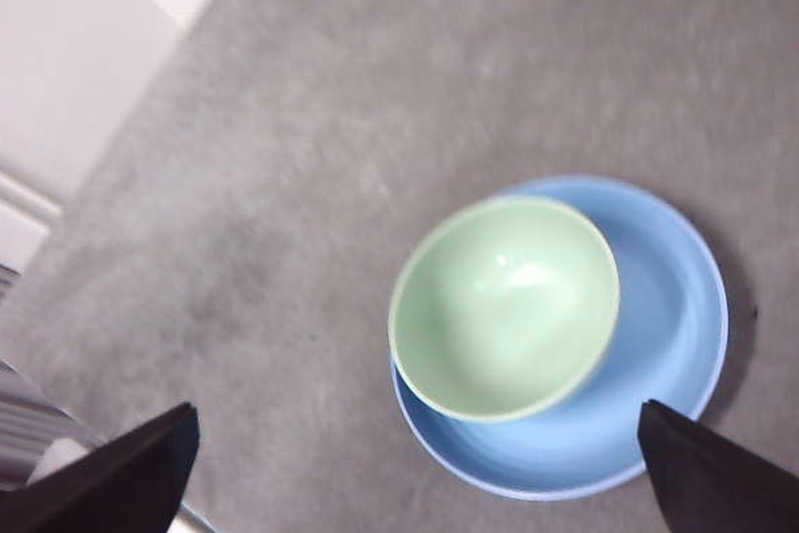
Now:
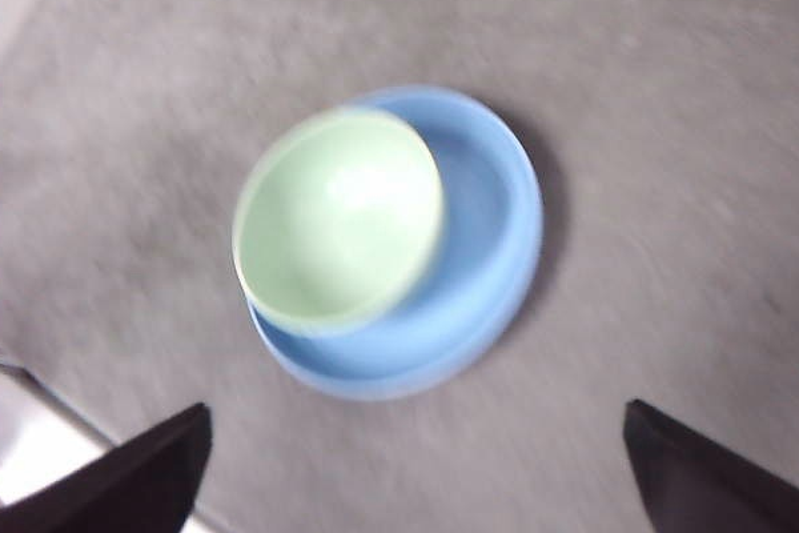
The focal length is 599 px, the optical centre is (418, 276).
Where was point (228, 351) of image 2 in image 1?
[271, 399]
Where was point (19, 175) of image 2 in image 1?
[98, 265]
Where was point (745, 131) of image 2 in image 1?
[717, 172]
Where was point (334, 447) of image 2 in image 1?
[366, 478]
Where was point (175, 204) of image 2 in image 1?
[230, 277]
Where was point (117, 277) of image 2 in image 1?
[178, 343]
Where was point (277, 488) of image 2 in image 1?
[313, 521]
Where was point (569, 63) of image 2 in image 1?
[563, 133]
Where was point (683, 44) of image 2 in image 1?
[659, 109]
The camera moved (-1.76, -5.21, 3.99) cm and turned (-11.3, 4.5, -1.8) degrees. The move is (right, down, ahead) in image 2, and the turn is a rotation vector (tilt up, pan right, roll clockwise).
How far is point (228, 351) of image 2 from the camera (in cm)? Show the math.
In image 1: (271, 399)
Lens distortion: small
With the camera's turn undone = (271, 399) rotated by (11.3, -4.5, 1.8) degrees = (221, 275)
Shift in y = 275 − 351 = -76 px
Pixels from centre = 275 − 276 = -1 px
Depth = (focal length × move down − pixels from centre × move ahead) / shift = (599 × (-5.21) − (-1) × 3.99) / (-76) = (-3120.79 − (-3.99)) / (-76) = -3116.8 / (-76) = 41.0 cm
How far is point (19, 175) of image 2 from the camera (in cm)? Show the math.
In image 1: (98, 265)
Lens distortion: small
With the camera's turn undone = (98, 265) rotated by (11.3, -4.5, 1.8) degrees = (28, 130)
Shift in y = 130 − 175 = -45 px
Pixels from centre = 130 − 276 = -146 px
Depth = (focal length × move down − pixels from centre × move ahead) / shift = (599 × (-5.21) − (-146) × 3.99) / (-45) = (-3120.79 − (-582.54)) / (-45) = -2538.25 / (-45) = 56.4 cm
